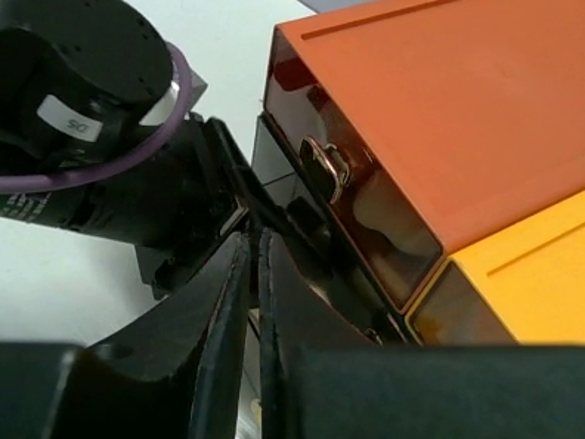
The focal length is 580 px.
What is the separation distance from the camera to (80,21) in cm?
21.9

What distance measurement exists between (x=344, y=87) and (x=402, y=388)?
0.284m

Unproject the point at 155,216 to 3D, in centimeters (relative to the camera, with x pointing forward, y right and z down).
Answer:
(30.2, -7.2, -0.2)

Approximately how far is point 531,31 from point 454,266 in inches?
7.34

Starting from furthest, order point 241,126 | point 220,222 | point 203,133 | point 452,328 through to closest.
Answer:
point 241,126 → point 203,133 → point 220,222 → point 452,328

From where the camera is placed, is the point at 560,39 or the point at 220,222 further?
the point at 560,39

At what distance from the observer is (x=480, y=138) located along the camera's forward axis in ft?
0.984

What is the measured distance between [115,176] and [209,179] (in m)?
0.050

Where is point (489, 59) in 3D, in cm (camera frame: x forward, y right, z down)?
(33.6, 11.6, -9.4)

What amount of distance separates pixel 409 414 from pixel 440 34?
1.127ft

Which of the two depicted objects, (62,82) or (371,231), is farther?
(371,231)

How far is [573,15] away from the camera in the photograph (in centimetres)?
37.2

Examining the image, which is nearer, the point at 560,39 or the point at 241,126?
the point at 560,39

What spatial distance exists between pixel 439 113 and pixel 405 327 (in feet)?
0.383

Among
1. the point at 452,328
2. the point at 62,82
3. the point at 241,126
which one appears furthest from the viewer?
the point at 241,126

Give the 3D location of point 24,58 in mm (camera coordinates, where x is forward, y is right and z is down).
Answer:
(212, -101, -61)

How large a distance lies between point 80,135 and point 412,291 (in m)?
0.177

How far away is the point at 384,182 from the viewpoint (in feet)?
0.927

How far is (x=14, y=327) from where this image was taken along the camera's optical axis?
0.440 m

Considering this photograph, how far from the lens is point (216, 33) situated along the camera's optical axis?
0.664m

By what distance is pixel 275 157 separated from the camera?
1.234 ft

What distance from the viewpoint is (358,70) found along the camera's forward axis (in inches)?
12.42

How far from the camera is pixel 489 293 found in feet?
0.821
